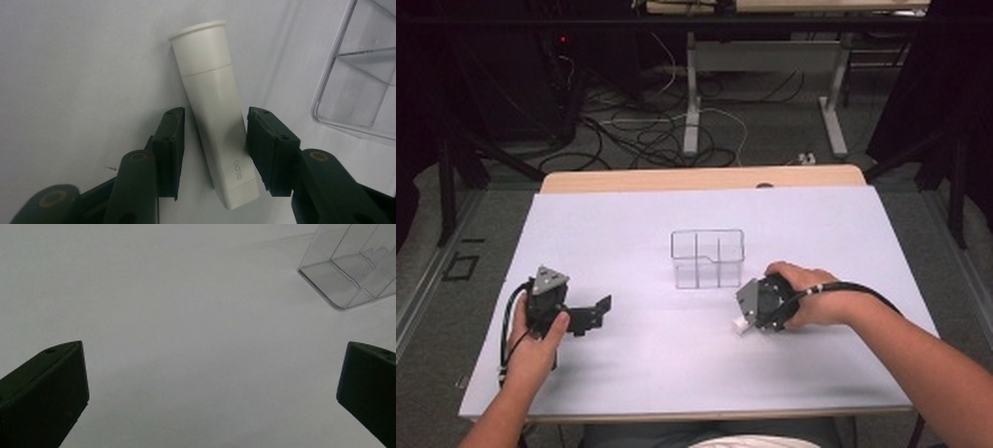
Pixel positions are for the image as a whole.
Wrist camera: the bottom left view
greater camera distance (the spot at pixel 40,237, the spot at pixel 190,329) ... spot at pixel 40,237
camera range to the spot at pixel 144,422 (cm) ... 14.5
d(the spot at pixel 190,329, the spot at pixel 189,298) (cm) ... 3.2
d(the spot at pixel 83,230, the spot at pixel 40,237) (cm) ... 3.9
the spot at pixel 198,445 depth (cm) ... 14.0
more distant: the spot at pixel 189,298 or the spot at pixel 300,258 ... spot at pixel 300,258
